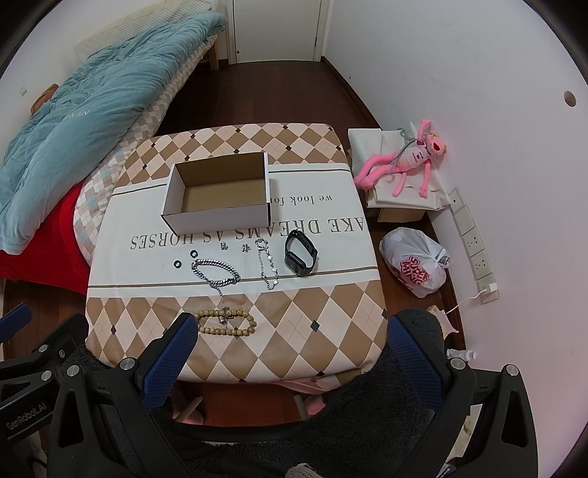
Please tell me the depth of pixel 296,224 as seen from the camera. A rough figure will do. 41 centimeters
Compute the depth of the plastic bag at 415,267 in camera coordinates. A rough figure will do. 69 centimeters
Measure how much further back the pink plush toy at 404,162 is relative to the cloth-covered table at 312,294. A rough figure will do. 43 centimeters
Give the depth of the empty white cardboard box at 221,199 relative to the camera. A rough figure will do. 42 centimeters
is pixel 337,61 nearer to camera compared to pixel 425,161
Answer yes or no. no
